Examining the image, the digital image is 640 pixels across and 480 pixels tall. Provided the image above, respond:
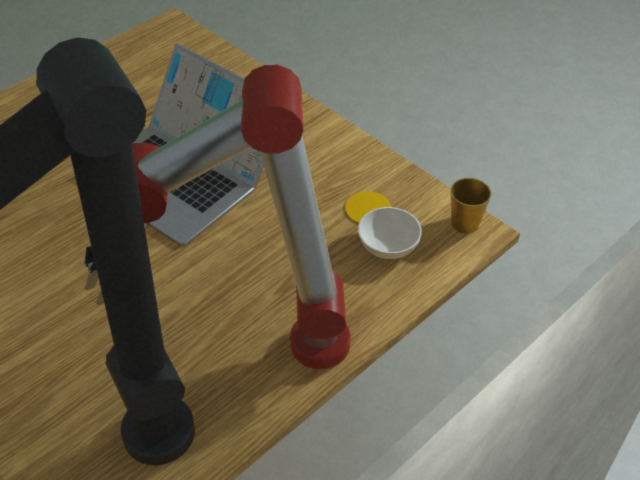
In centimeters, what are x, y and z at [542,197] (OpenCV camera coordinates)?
(76.7, -14.6, 303.2)

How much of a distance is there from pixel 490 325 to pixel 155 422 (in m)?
1.462

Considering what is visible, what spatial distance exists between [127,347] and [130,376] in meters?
0.075

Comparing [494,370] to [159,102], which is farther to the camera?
[159,102]

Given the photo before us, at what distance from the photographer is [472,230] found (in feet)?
6.025

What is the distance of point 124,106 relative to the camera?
0.957m

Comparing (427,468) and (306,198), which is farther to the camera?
(306,198)

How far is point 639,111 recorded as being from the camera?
3352mm

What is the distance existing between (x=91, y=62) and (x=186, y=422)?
2.410 feet

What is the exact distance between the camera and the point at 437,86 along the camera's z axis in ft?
11.311

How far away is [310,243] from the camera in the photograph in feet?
4.562

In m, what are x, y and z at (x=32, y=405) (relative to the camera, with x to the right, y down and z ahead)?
(-0.507, 0.292, 1.553)

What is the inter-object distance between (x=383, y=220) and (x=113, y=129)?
0.940 m

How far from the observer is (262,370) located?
5.270 ft

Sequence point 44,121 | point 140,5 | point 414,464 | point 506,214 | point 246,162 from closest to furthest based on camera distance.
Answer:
point 414,464, point 44,121, point 246,162, point 506,214, point 140,5

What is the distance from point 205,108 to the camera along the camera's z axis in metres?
1.962

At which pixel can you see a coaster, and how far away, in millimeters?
(364, 204), 1892 millimeters

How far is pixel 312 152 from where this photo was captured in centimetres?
201.0
